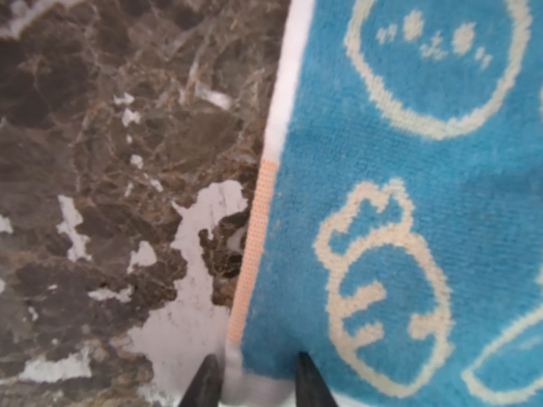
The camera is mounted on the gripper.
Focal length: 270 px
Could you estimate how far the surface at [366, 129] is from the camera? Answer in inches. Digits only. 3.2
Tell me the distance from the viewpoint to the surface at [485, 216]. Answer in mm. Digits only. 88
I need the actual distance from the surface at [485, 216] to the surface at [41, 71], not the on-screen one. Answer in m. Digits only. 0.140
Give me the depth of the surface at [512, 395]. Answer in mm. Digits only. 101
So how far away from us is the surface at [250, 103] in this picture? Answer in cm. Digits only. 8.2
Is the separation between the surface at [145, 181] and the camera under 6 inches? Yes
